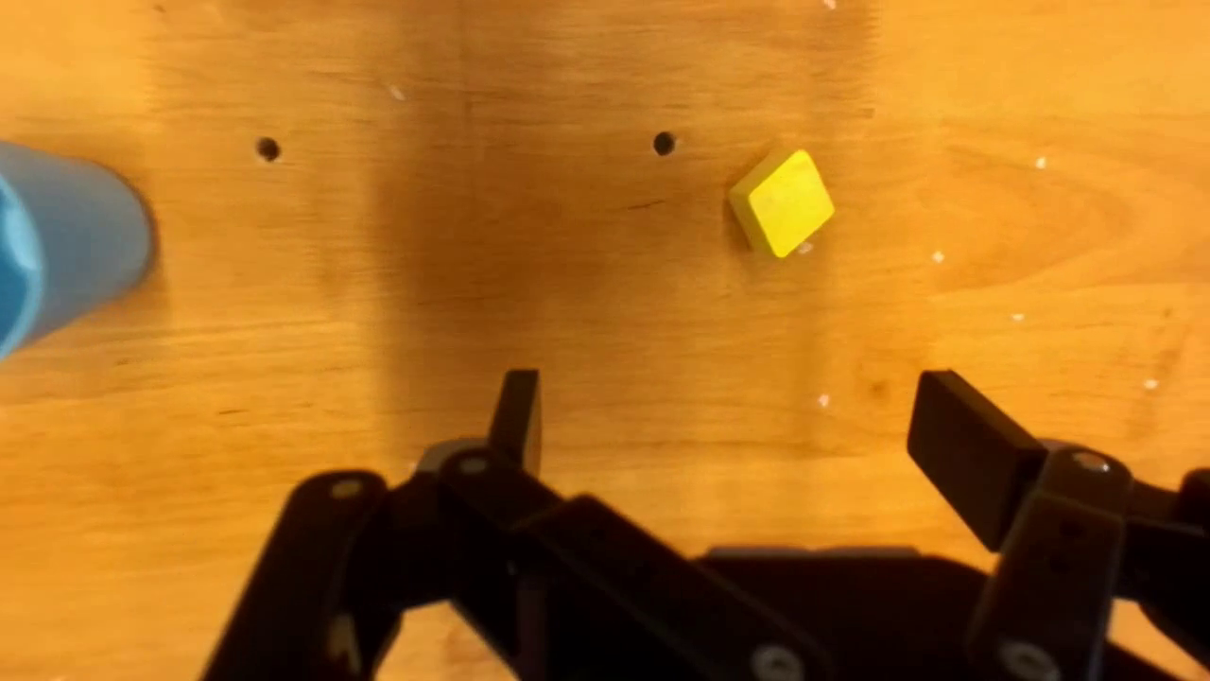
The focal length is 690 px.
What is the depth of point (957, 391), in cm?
14.4
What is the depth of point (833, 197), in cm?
29.8
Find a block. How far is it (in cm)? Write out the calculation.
Pixel: (786, 204)
Endpoints: (745, 234), (818, 170)
Size in pixels = √((818 − 745)² + (234 − 170)²) = 97 px
Actual size ≈ 3.7 cm
Depth = focal length × actual size / size in pixels = 690 × 3.7 / 97 = 26.3 cm
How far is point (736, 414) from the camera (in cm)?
31.5
